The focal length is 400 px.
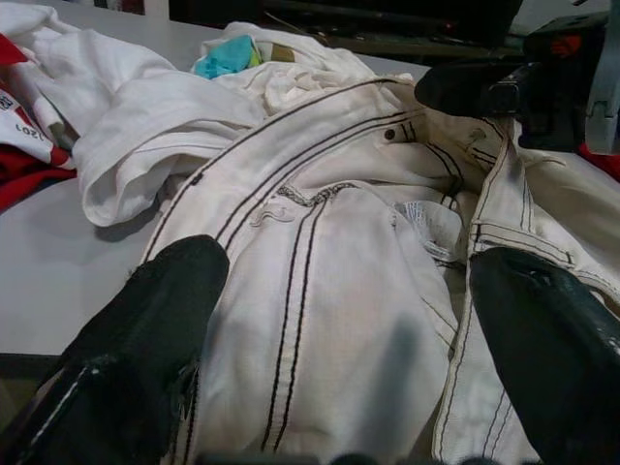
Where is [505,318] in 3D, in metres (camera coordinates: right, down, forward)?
(0.040, 0.019, 0.083)

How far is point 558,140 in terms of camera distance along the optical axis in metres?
0.206

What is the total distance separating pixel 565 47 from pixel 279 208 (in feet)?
0.512

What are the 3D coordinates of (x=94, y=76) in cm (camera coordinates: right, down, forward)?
(-15.1, -10.5, 26.3)

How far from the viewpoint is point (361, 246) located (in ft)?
0.540

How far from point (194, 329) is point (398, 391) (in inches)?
3.66

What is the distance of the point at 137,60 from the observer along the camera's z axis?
28.4cm

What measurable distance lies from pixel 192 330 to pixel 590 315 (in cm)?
7.3

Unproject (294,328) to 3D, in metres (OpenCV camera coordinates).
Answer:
(-0.008, 0.036, 0.146)

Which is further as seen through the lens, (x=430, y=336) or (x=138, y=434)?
(x=430, y=336)

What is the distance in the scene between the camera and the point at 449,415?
144 mm

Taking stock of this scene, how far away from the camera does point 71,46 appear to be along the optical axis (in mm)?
275

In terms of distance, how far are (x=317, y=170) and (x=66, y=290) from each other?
6.15 inches

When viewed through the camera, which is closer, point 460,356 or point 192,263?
point 192,263

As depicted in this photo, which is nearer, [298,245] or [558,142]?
[298,245]

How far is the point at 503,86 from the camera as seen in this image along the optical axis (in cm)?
20.2

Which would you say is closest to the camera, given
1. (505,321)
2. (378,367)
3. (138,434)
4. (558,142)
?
(138,434)

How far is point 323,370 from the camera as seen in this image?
141 mm

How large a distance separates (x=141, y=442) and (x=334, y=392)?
0.277 feet

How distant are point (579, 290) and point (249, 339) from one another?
0.108 metres

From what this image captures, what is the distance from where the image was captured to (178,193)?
0.194 meters

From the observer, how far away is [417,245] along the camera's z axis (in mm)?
177

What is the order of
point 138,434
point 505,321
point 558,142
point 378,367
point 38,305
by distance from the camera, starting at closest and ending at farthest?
point 138,434
point 505,321
point 378,367
point 38,305
point 558,142
